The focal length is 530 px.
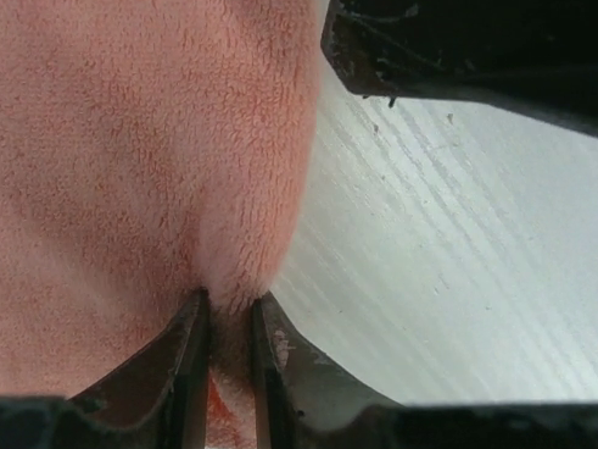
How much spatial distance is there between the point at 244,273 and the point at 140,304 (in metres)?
0.029

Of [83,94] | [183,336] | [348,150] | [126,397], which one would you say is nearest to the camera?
[126,397]

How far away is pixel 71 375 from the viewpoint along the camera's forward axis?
14.1cm

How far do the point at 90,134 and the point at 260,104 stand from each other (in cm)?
4.3

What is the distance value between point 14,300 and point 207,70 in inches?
3.14

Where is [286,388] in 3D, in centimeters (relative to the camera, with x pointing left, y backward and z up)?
(0.2, -7.9, -2.5)

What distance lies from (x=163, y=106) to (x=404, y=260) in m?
0.080

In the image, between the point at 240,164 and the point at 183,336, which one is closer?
the point at 183,336

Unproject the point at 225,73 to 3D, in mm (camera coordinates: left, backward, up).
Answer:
(18, -125, 36)

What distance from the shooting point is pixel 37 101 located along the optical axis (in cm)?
12.2

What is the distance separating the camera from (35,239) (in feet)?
0.423

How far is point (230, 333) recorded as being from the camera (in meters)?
0.138

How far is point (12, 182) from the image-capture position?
12.5 centimetres

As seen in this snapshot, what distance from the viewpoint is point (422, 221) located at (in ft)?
0.505

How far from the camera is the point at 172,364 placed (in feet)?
0.288

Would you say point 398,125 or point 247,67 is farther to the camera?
point 398,125

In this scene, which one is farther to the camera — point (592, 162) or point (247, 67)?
point (592, 162)

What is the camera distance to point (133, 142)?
0.127m

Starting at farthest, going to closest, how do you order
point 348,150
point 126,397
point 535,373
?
point 535,373 → point 348,150 → point 126,397

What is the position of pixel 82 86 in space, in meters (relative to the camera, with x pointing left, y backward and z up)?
(0.053, -0.123, 0.034)

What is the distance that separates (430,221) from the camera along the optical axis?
0.154m

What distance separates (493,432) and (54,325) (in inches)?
5.13

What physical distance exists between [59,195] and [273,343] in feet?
0.225
